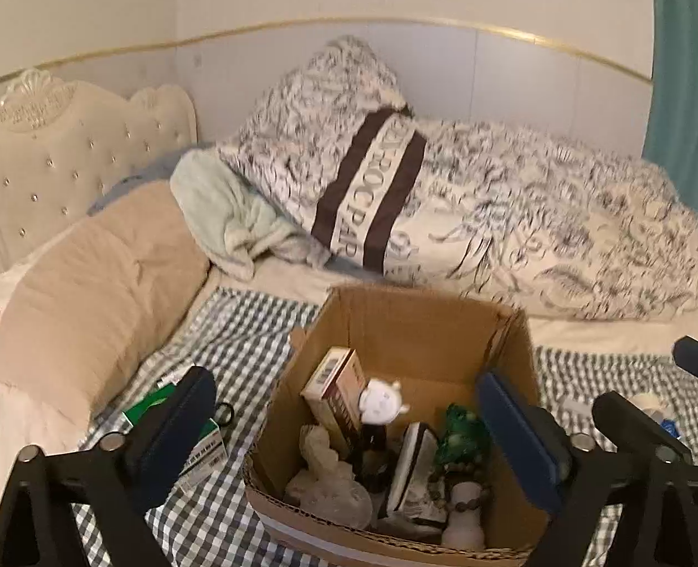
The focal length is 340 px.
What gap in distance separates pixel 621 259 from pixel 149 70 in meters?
1.808

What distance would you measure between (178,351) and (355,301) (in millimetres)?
296

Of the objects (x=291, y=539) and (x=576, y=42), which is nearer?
(x=291, y=539)

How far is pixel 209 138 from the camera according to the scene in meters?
1.449

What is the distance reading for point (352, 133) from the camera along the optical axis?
58.2cm

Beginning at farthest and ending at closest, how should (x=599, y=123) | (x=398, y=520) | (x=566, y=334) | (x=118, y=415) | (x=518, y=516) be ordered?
(x=599, y=123), (x=566, y=334), (x=118, y=415), (x=398, y=520), (x=518, y=516)

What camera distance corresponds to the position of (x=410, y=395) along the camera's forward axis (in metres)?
0.437

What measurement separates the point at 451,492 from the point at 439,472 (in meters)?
0.030

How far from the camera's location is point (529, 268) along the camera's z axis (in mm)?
524

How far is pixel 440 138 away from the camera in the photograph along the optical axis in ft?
2.586

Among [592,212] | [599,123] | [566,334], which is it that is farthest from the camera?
[599,123]

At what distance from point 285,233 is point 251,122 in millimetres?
584

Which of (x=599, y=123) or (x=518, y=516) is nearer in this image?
(x=518, y=516)

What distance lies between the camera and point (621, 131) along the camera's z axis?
882 mm

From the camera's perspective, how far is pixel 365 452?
13.17 inches

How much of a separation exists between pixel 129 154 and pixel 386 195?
1.112 m

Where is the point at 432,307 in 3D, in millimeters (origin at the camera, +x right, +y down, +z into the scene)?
(96, 27, 388)

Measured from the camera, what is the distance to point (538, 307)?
1.784ft

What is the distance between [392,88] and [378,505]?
87.1 cm

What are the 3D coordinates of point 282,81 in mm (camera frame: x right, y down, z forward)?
(-190, -582, 850)

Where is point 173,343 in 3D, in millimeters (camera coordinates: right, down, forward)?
(-282, 98, 495)

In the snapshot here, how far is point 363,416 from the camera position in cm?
35.7

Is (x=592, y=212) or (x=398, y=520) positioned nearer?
(x=398, y=520)
